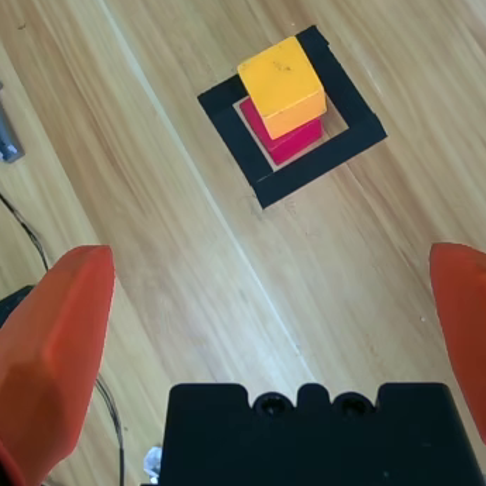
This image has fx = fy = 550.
**is the yellow cube thinner than 20 millimetres across**
no

**camera to the yellow cube distance pls
(in millimeters) A rough figure will do. Use a full sentence.**
The camera sees the yellow cube at a depth of 326 millimetres.

